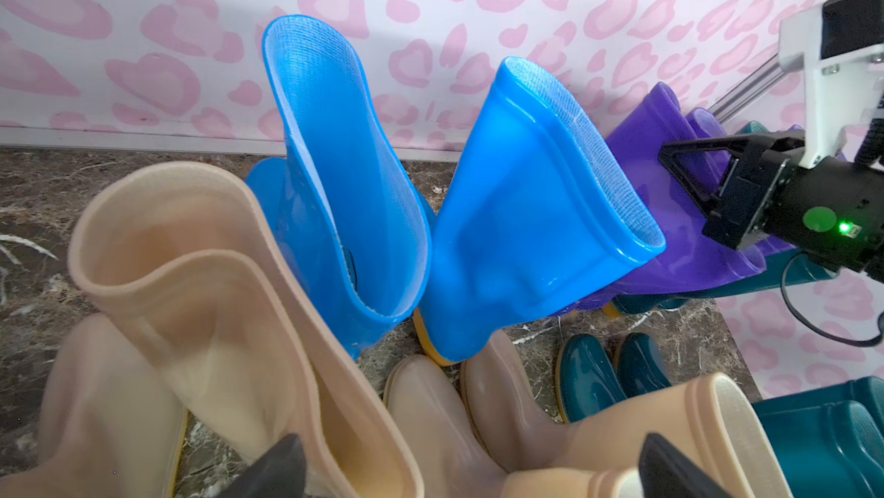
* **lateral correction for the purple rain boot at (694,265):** right
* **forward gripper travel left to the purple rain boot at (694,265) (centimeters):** 19.5
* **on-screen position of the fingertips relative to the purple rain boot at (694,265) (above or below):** below
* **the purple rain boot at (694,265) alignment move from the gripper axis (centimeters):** 19.1 right; 4.9 down
